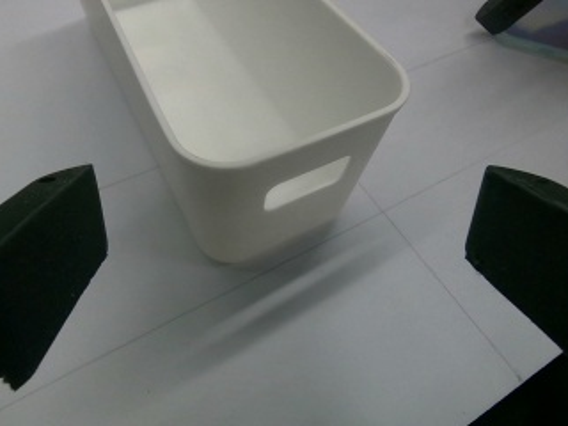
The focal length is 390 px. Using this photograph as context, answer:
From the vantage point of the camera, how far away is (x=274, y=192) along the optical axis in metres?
0.23

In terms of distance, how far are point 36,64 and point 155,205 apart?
0.16m

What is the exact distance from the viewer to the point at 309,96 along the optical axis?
224 millimetres

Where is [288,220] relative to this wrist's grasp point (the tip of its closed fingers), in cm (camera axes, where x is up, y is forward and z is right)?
(-0.8, 8.1, 0.4)

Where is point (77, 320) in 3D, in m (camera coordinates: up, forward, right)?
(-0.053, 0.185, -0.103)

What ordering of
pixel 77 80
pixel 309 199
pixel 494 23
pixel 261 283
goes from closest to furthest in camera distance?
pixel 309 199
pixel 261 283
pixel 77 80
pixel 494 23

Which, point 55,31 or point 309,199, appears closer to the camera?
point 309,199

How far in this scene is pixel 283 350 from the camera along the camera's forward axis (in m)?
0.19

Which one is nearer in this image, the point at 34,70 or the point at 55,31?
the point at 34,70

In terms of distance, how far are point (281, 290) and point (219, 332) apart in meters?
0.04

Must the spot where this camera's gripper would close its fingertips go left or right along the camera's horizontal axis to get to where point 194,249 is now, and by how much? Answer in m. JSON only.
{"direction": "left", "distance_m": 0.048}

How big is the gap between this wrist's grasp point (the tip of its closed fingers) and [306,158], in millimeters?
38

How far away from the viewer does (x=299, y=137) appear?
0.25 metres

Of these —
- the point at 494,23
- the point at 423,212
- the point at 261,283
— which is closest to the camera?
the point at 261,283

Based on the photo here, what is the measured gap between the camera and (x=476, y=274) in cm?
21.9

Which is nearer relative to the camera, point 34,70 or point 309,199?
point 309,199

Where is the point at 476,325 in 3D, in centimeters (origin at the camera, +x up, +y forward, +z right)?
(-5.8, 20.4, 9.9)

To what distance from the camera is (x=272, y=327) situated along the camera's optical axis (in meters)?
0.19

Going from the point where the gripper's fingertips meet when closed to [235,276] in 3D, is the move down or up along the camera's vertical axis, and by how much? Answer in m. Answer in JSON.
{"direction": "down", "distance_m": 0.038}

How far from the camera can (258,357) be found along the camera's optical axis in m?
0.18

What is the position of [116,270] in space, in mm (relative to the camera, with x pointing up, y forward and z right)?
(-31, 200, -89)

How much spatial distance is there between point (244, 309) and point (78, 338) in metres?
0.08

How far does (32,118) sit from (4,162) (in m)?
0.04

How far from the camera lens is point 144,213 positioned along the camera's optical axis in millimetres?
219

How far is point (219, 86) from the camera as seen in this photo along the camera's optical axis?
27.4 cm

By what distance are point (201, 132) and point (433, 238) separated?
0.16m

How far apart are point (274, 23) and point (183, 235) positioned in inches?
5.31
